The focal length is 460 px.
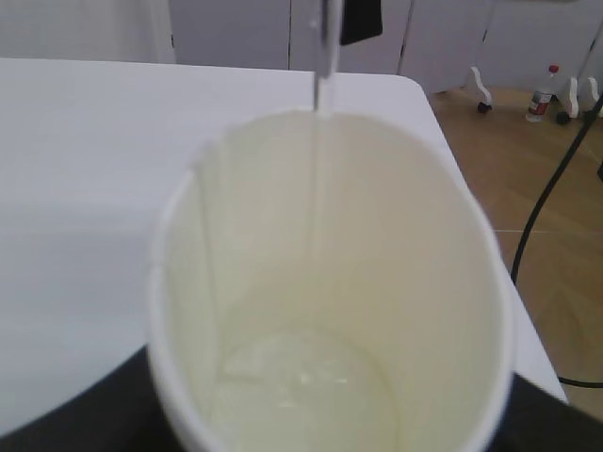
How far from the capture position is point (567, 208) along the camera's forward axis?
1.39m

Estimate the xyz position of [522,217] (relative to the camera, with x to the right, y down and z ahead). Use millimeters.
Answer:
(645, 21, 1363)

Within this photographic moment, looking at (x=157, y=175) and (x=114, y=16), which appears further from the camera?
(x=114, y=16)

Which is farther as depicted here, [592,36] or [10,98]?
[592,36]

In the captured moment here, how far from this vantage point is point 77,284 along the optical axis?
26.2 cm

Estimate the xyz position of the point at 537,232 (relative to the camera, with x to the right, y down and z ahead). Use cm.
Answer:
(65.8, 5.9, 130.2)

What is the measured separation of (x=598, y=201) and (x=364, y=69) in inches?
33.06

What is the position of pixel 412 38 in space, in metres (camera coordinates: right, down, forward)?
(0.374, -0.583, 1.575)

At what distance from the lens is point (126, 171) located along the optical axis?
0.34 meters

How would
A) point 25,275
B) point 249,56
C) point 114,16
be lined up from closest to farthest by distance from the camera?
point 25,275 → point 114,16 → point 249,56

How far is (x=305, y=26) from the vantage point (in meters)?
1.39

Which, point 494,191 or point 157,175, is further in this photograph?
point 494,191

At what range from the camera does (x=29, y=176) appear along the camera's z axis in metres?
0.33

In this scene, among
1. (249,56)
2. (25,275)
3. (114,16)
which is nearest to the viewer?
(25,275)

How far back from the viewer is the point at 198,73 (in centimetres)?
48.2

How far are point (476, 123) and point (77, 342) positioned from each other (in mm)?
1745

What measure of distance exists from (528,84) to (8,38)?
176.9 cm

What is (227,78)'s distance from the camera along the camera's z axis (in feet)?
1.56

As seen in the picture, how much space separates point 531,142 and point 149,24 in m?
1.33

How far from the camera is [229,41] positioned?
1.40 meters

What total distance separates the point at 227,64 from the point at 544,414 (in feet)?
4.87

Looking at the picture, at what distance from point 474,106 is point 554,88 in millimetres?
318

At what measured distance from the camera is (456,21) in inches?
63.20
